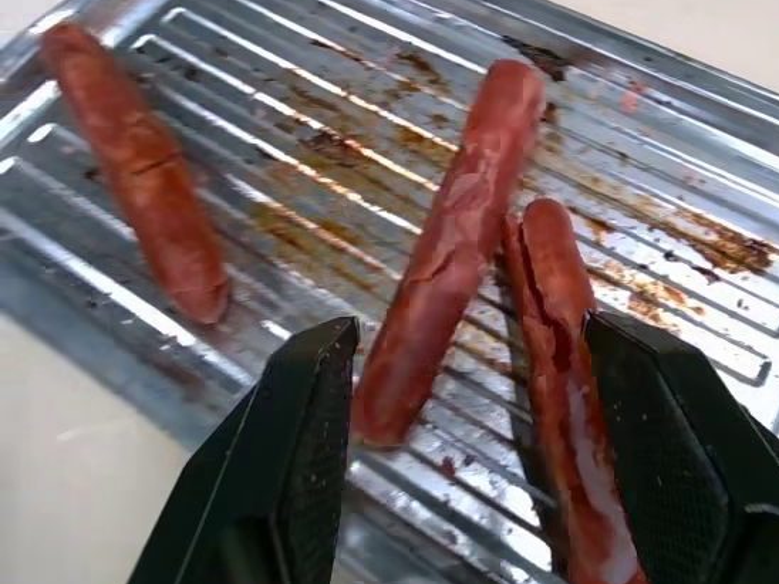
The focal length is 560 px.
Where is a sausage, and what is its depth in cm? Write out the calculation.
Pixel: (137, 151)
Endpoints: (109, 187), (180, 150)
Size in pixels = √((180 − 109)² + (187 − 150)²) = 80 px
True size ≈ 2.1 cm
Depth = focal length × true size ÷ size in pixels = 560 × 2.1 ÷ 80 = 14.7 cm
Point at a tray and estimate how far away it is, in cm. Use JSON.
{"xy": [314, 71], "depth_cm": 18.2}
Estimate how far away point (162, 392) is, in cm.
13.7
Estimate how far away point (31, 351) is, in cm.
14.3
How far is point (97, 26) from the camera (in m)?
0.194
